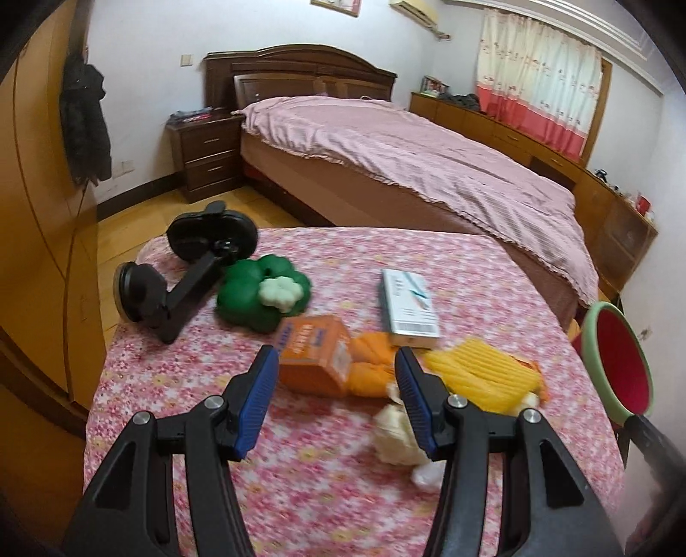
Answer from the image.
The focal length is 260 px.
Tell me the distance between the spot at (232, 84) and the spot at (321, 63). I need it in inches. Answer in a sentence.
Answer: The Euclidean distance from the spot at (232, 84) to the spot at (321, 63) measures 32.4 inches.
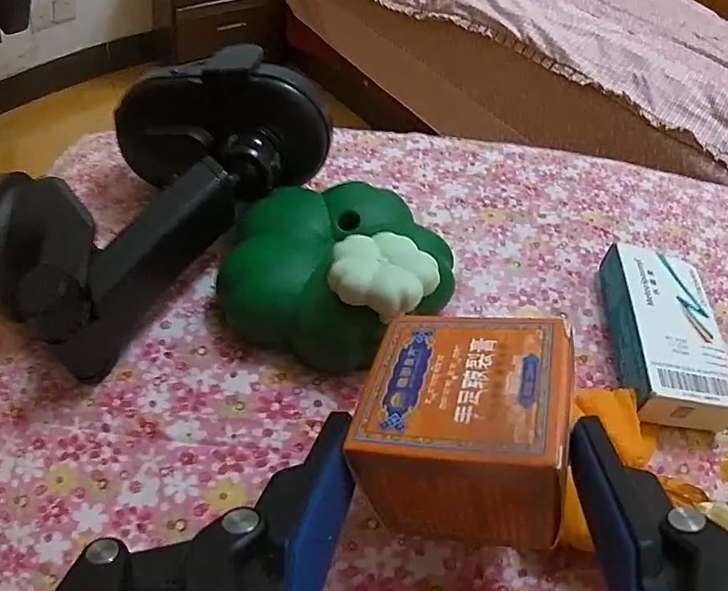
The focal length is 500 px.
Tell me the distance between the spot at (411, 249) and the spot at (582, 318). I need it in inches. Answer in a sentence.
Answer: The Euclidean distance from the spot at (411, 249) to the spot at (582, 318) measures 3.5 inches.
